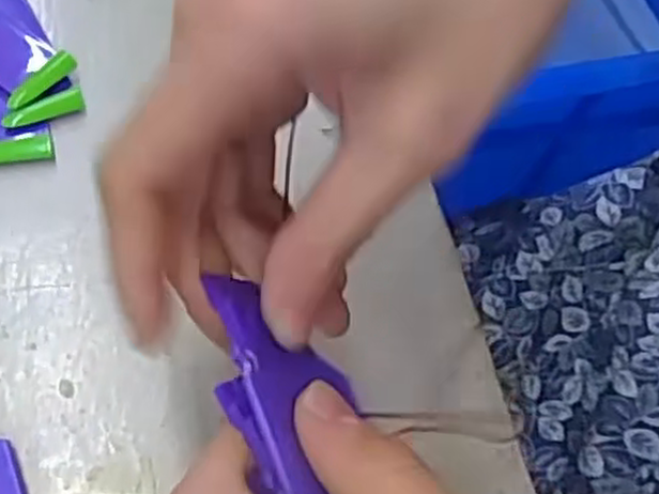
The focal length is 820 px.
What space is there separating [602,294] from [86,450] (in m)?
0.264

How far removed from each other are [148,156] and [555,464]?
30.2cm

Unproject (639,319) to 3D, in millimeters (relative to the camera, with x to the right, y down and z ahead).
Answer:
(130, 30, 390)

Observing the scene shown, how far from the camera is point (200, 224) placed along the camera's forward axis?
0.195 meters

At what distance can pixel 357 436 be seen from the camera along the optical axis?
0.177 m

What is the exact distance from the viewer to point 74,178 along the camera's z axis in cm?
29.1

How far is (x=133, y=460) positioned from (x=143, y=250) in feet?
0.351

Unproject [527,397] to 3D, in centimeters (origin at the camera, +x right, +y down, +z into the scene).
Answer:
(9.0, 7.0, 41.8)

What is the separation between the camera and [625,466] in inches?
14.75

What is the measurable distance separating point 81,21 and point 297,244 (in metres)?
0.191

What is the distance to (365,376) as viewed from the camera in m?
0.289

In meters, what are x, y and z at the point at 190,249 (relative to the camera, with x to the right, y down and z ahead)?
(-0.034, 0.001, 0.196)

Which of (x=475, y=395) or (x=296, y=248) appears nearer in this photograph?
(x=296, y=248)

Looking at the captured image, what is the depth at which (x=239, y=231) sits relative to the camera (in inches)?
8.19

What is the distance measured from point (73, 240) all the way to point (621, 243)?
0.840ft

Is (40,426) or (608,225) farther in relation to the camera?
(608,225)

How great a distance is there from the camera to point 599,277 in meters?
0.419

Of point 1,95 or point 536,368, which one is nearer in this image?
point 1,95

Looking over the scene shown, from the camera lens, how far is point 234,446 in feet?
0.583

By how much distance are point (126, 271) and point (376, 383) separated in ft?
0.433

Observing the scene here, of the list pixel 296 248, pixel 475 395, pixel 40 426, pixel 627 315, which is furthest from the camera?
pixel 627 315

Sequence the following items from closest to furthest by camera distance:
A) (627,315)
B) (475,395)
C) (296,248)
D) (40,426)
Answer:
(296,248)
(40,426)
(475,395)
(627,315)

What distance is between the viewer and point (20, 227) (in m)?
0.280
